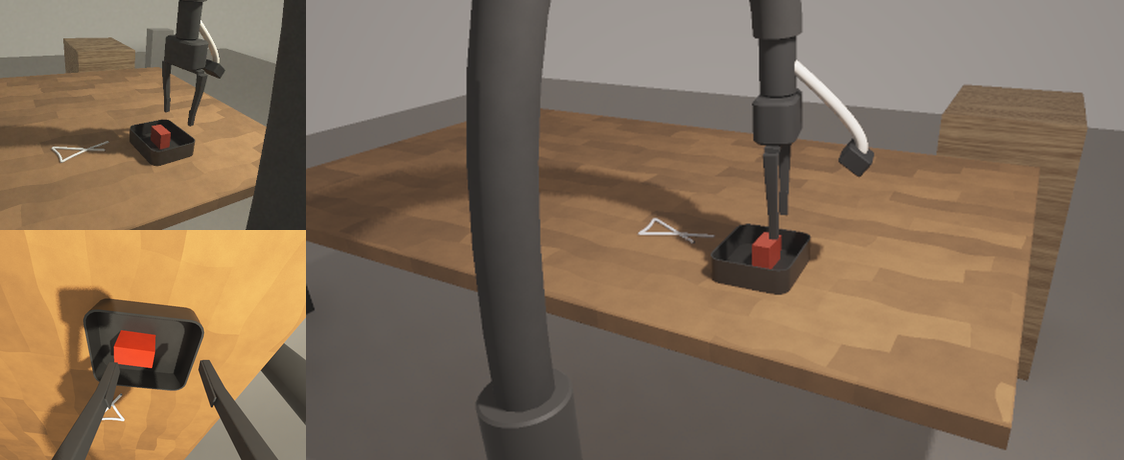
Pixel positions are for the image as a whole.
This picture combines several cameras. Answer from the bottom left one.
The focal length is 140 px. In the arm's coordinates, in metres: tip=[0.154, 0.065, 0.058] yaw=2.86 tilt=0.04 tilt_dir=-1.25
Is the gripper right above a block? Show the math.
Block: pixel (135, 349)
Where the gripper would land: (158, 326)
Gap right in the image ≈ -0.027 m
Gap up in the image ≈ -0.009 m
Image right, in the arm's axes = (cos(yaw), sin(yaw)) = (cos(2.86), sin(2.86)) = (-0.961, 0.278)
Image up, in the arm's axes = (-sin(yaw), cos(yaw)) = (-0.278, -0.961)
Move = gap right × image right + gap up × image up = -0.027 × (-0.961, 0.278) + (-0.009) × (-0.278, -0.961) = (0.028, 0.001) m
New position = tip + move = (0.154, 0.065) + (0.028, 0.001) = (0.182, 0.066) m
Distance to move = √(0.028² + 0.001²) = 0.028 m
Lined up (within 0.02 m)? 0.028 ≥ 0.02, so no
